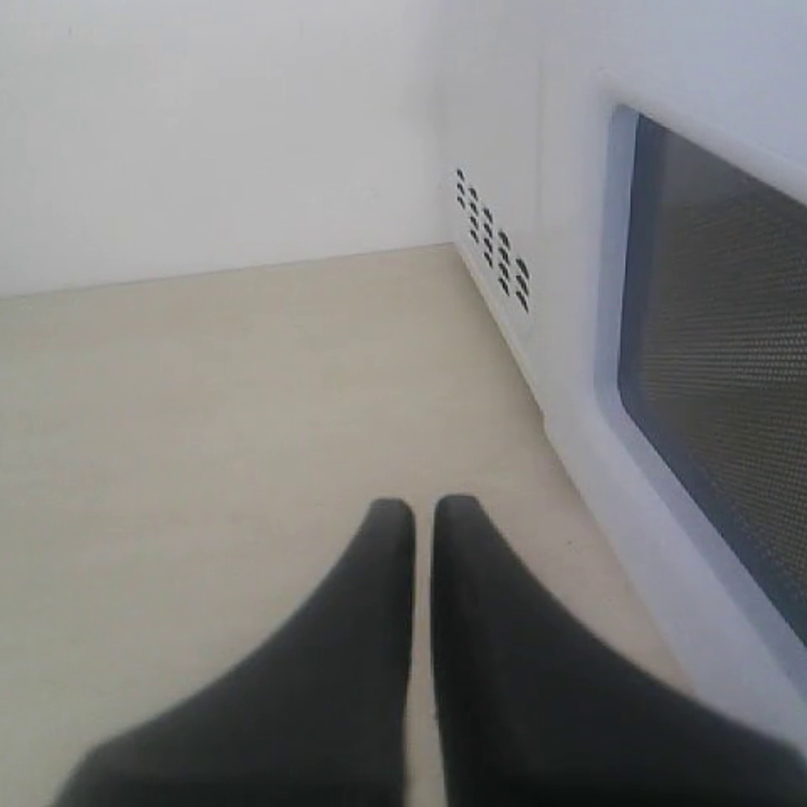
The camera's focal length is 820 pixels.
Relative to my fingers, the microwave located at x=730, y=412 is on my right.
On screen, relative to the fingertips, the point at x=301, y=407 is higher.
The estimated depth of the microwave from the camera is 10.8 inches.
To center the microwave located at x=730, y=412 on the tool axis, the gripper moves 3.9 inches to the right and 1.5 inches down.
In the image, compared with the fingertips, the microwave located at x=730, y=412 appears higher.
